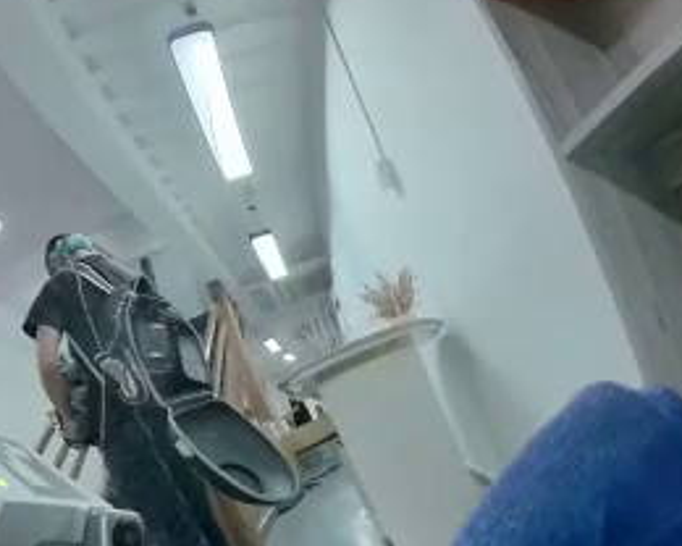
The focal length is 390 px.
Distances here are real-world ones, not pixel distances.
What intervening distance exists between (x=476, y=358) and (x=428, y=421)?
0.968ft

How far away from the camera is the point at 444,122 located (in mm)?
971

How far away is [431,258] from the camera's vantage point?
134.3 cm

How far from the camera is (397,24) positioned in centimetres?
110.0

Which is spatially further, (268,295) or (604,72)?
(268,295)

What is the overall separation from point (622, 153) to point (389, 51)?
1038mm

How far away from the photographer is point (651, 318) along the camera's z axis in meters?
0.278

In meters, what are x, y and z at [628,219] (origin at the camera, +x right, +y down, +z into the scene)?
(0.257, -0.065, 0.310)

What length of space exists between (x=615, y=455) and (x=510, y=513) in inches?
1.13

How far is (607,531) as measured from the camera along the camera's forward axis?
0.059 metres

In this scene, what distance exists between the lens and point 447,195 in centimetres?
107.9

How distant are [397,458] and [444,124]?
86.8 cm

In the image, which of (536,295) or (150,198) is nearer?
(536,295)

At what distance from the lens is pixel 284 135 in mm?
3134

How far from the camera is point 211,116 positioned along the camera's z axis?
2.343 m

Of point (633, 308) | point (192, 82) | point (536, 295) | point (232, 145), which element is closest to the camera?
point (633, 308)

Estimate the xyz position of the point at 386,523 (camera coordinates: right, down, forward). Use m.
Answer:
(0.086, 0.671, 0.946)

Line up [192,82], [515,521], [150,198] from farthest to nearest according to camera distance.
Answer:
[150,198], [192,82], [515,521]

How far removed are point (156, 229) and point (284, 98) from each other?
5.287 feet

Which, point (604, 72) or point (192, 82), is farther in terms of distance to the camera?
point (192, 82)

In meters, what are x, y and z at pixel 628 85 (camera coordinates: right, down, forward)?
(0.191, -0.152, 0.237)

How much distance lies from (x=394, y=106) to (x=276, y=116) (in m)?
1.851

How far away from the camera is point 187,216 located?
11.949 ft
